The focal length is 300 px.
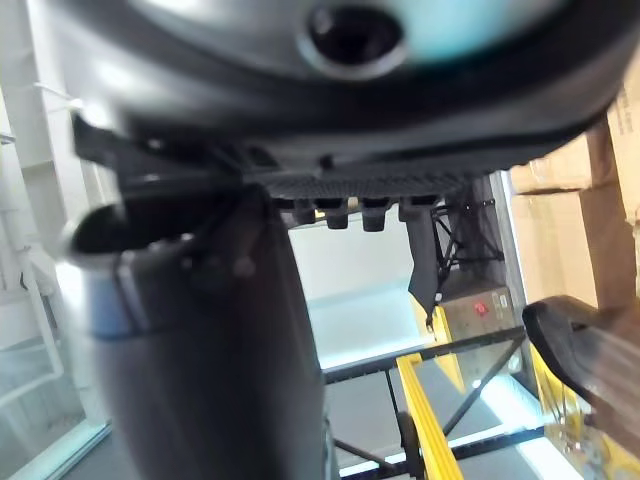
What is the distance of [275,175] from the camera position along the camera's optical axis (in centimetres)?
6.4

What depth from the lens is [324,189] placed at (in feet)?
0.248

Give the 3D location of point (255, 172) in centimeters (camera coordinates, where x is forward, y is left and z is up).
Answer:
(6.2, 1.5, 1.5)

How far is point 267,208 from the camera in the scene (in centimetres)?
6.3

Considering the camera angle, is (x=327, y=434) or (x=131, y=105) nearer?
(x=131, y=105)

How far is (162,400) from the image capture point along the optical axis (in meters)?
0.050

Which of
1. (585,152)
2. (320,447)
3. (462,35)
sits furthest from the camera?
(585,152)

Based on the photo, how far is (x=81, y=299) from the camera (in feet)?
0.152

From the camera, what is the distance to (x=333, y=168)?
2.45 inches

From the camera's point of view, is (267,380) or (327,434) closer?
(267,380)

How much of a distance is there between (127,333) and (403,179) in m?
0.062

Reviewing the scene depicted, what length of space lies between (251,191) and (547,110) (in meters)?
0.057

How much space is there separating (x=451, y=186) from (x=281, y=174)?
0.148 feet

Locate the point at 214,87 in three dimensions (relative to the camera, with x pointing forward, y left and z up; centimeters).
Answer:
(4.7, 1.7, 2.4)

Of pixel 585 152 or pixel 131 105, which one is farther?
pixel 585 152

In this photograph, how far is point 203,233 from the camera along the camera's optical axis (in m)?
0.050

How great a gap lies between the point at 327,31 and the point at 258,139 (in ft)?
0.066

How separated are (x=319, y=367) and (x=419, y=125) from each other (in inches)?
2.52

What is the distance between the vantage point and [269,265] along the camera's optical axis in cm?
6.2

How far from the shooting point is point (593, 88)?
0.178ft

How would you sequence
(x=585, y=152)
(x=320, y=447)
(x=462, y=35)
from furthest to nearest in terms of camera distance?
(x=585, y=152), (x=320, y=447), (x=462, y=35)

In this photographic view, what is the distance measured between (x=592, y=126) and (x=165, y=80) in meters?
0.084

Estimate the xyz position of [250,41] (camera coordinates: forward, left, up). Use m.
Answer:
(0.044, 0.011, 0.030)
